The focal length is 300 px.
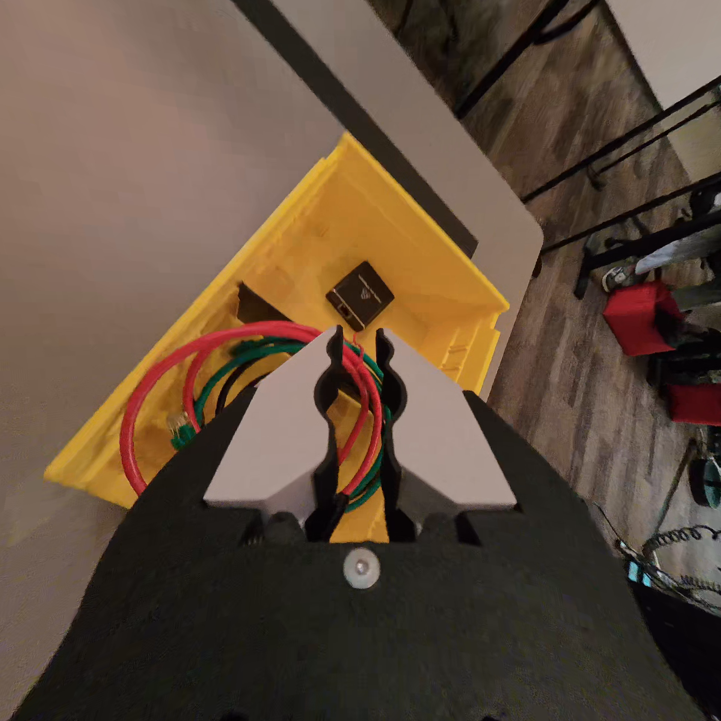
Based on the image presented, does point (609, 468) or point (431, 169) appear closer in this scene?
point (431, 169)

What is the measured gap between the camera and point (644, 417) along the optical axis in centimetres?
219.8

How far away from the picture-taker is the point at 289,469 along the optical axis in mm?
69

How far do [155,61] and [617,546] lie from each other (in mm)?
2661

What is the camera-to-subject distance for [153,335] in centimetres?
24.4

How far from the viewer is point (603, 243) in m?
2.248

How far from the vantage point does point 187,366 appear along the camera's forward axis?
21.6 centimetres

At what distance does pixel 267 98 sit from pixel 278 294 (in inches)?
8.43

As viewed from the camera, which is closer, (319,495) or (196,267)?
(319,495)

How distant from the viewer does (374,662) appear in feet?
0.132

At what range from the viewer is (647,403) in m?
2.248

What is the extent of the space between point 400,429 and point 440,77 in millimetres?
2175

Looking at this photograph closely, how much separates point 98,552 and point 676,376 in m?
3.624

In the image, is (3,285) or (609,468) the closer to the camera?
(3,285)

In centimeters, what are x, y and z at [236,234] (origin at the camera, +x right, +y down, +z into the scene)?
(-11.7, -11.9, 28.5)

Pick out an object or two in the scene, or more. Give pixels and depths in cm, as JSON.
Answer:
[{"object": "small black box", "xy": [361, 294], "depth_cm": 31.3}, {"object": "yellow bin", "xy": [409, 234], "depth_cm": 27.7}, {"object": "green plug", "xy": [180, 427], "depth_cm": 20.6}]

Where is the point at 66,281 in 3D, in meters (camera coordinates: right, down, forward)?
(-0.217, -0.059, 0.223)

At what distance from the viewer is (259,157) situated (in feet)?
1.003
